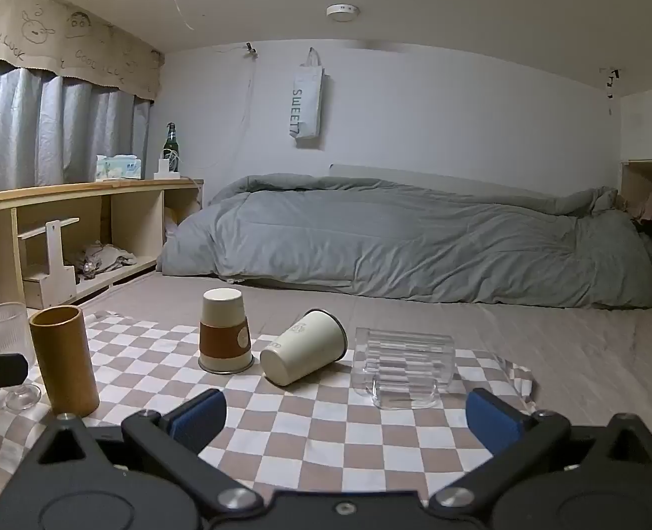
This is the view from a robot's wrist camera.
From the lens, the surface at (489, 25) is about 1.07 metres away.
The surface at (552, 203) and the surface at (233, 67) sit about 1.51 metres from each other.
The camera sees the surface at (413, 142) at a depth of 1.46 metres.
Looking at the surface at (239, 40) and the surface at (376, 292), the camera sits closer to the surface at (376, 292).
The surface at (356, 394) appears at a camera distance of 0.45 metres.
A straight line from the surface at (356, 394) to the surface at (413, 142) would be 1.26 metres long.
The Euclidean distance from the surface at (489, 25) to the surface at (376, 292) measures 1.08 metres.
